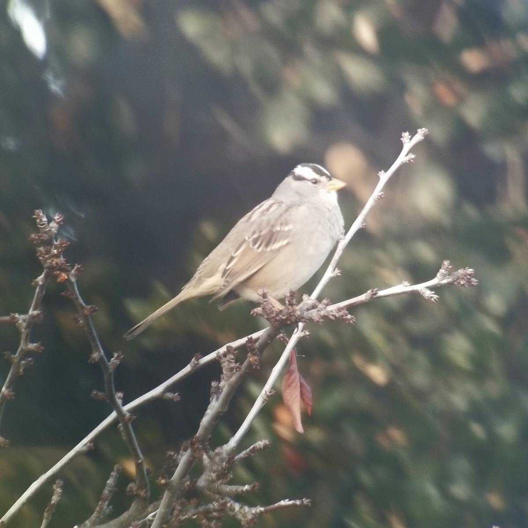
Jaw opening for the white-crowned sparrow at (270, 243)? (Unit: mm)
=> Something like 57 mm.
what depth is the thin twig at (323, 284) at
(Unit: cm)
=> Close to 61 cm.
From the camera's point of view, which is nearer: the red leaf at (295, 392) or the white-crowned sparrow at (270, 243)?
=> Pretty sure it's the red leaf.
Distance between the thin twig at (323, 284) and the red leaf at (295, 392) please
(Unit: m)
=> About 0.07 m.
